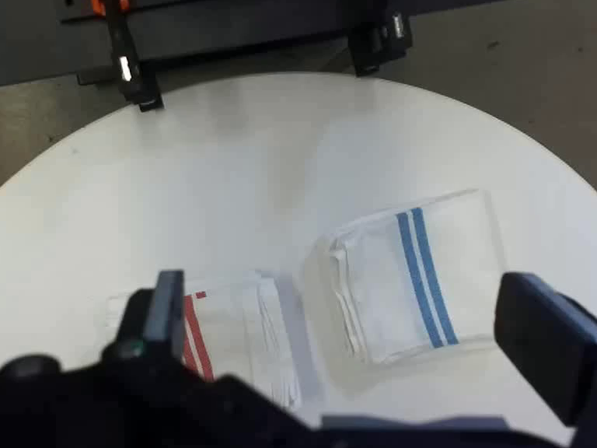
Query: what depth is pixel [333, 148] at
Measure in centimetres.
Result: 60.1 cm.
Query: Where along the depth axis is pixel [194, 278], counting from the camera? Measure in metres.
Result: 0.608 m.
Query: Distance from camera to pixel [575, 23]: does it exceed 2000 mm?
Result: No.
